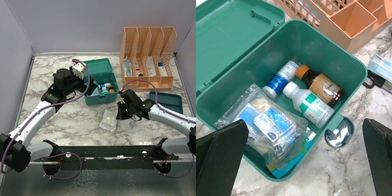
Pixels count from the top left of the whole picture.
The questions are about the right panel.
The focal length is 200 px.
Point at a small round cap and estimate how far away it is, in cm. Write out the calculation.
Location: (339, 132)
Opposite edges: (327, 144), (353, 124)
Apparent size = sqrt((353 - 327)**2 + (144 - 124)**2) = 33 px
Actual size ~ 4.8 cm
Distance = focal length * actual size / apparent size = 200 * 4.8 / 33 = 29.1 cm
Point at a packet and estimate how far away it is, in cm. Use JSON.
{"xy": [389, 73], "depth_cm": 45.4}
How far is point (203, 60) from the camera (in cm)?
31.9
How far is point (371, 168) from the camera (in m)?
0.131
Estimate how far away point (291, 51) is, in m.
0.394
